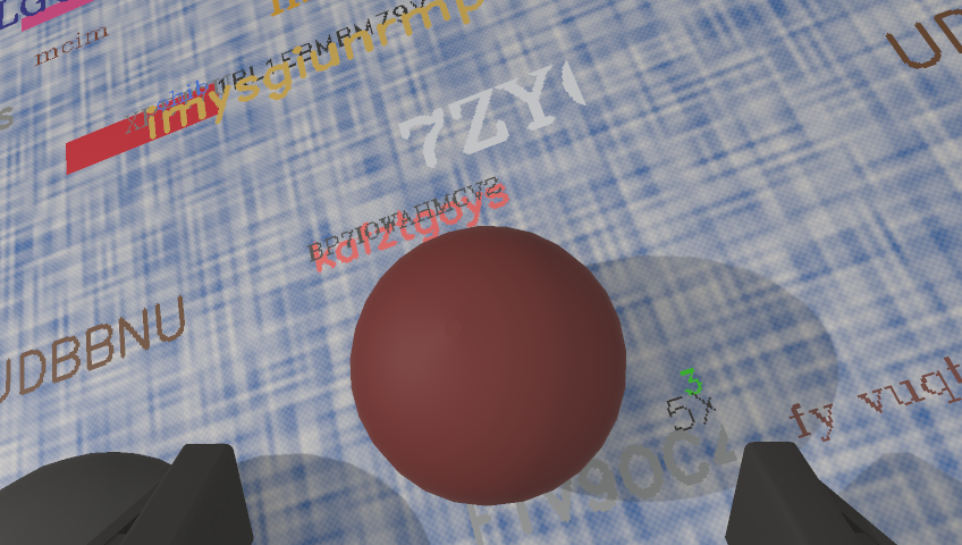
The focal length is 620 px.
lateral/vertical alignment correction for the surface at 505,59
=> Right by 7 mm and up by 39 mm.
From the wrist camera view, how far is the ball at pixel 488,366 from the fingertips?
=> 35 mm.
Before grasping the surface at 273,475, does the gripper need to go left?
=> Yep.
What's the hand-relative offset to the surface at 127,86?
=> Left by 150 mm, up by 24 mm and forward by 202 mm.
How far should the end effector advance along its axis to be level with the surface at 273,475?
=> 80 mm.
